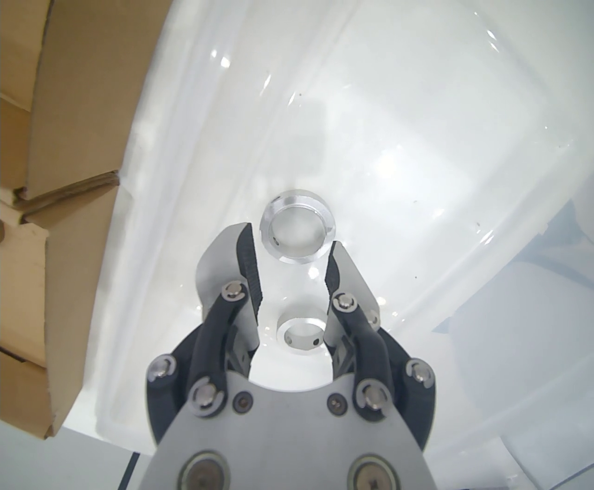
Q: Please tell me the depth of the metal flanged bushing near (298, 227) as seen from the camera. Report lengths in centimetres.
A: 15.4 centimetres.
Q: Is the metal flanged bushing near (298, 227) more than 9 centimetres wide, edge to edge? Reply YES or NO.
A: NO
